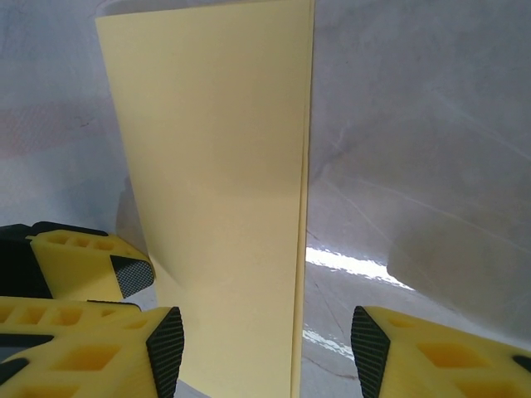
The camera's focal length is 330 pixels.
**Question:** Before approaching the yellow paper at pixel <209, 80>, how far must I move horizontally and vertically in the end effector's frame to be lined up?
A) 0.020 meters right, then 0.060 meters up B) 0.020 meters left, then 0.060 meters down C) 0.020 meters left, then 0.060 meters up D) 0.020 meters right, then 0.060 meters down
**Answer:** C) 0.020 meters left, then 0.060 meters up

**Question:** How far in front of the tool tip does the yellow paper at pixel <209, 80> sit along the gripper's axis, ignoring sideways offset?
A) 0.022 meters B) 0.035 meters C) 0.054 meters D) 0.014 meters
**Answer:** C) 0.054 meters

